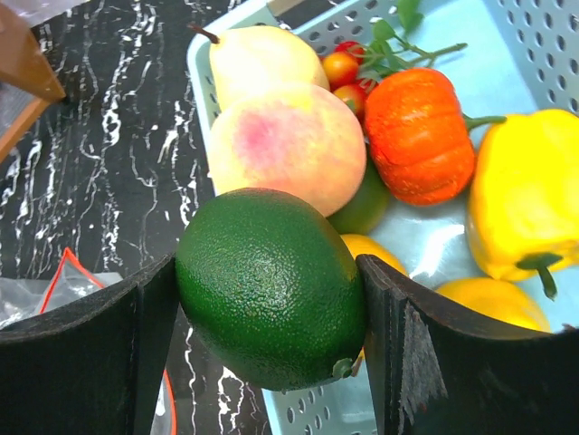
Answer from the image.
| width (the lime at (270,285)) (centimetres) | 6 |
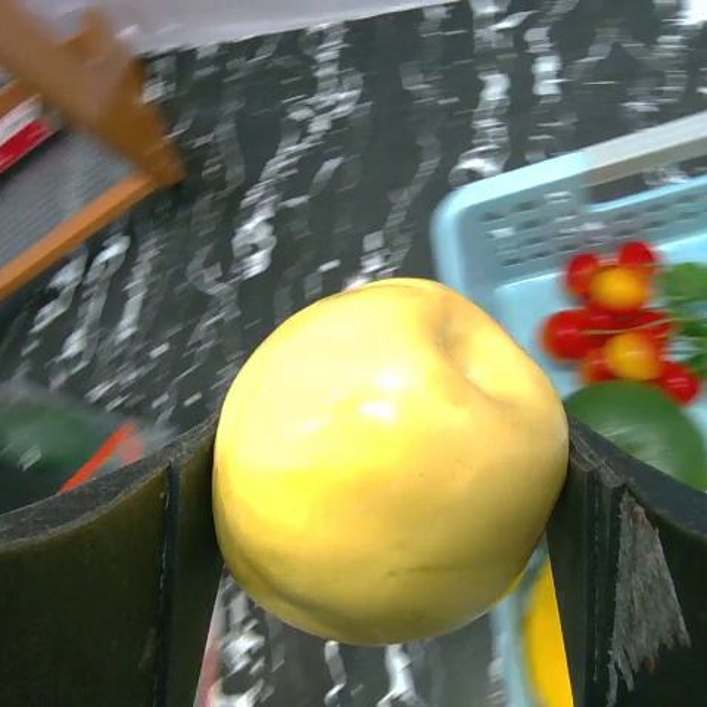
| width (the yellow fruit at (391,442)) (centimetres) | 7 |
